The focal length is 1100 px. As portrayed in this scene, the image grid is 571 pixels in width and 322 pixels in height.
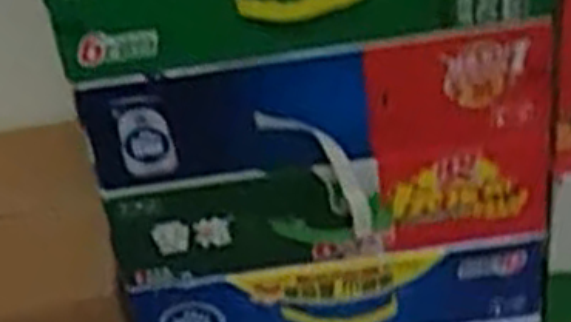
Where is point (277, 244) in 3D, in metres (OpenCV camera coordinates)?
(-0.008, 0.077, 1.021)

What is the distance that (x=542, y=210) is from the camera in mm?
1049

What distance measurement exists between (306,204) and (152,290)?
7.40 inches

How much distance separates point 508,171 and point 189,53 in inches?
13.19

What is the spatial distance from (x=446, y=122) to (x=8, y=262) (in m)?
0.446

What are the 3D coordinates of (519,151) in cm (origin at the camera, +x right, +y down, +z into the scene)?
(21.4, -0.9, 101.3)

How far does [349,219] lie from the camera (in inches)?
38.85

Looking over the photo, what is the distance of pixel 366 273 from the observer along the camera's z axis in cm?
107.1

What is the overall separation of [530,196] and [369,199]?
166mm

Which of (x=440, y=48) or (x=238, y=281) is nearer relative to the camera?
(x=440, y=48)

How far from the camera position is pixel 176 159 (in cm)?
95.6

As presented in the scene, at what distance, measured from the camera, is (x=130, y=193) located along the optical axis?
98.0 cm

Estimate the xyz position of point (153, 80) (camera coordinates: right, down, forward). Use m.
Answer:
(-0.110, -0.067, 0.905)

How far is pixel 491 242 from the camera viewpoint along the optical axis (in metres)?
1.068

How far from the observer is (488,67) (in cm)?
93.9

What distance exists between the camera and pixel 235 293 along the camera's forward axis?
1.065 m

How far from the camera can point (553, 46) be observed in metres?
0.943

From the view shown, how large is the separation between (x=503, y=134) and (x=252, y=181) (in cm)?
23.3

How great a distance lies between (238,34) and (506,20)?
0.752ft

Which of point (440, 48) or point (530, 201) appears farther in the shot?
point (530, 201)
